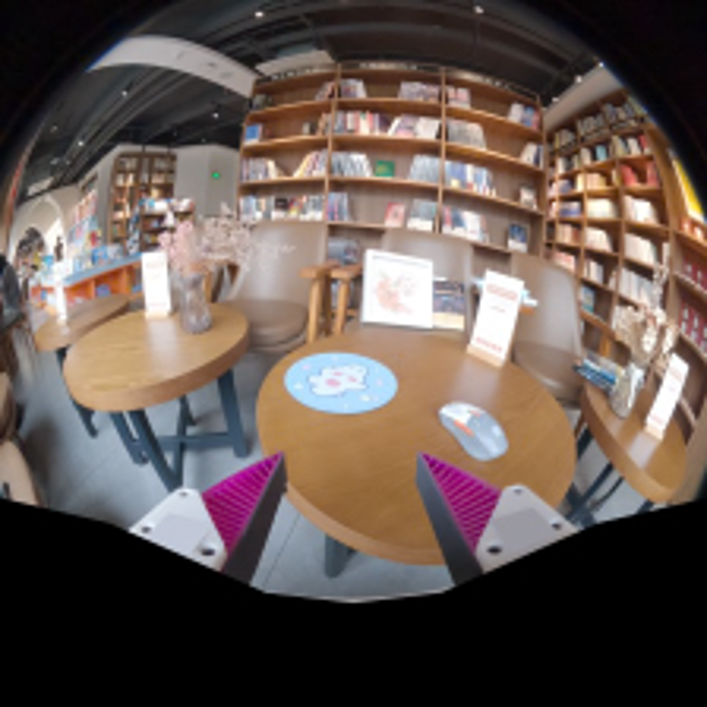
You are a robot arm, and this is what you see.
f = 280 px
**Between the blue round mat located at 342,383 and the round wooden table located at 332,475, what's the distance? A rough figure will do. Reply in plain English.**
Close to 21cm.

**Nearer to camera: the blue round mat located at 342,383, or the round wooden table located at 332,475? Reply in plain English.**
I'd say the round wooden table.

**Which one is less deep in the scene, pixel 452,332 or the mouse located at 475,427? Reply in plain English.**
The mouse located at 475,427, it seems.

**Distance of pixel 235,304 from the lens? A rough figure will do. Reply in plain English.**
It's about 119cm away.

